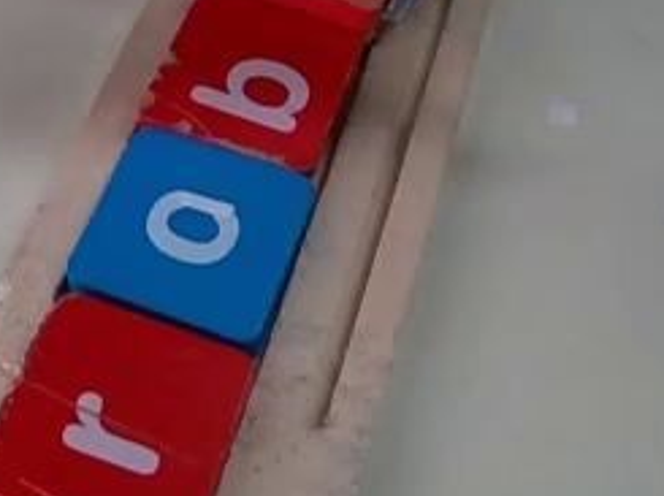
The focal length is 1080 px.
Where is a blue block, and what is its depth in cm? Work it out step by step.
Pixel: (199, 226)
Opposite edges: (101, 202), (291, 267)
Size in pixels = √((291 - 101)² + (267 - 202)²) = 201 px
Real size ≈ 3.2 cm
Depth = focal length · real size / size in pixels = 1080 · 3.2 / 201 = 17.2 cm
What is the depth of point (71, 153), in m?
0.184
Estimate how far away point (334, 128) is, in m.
0.184
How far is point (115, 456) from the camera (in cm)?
14.6
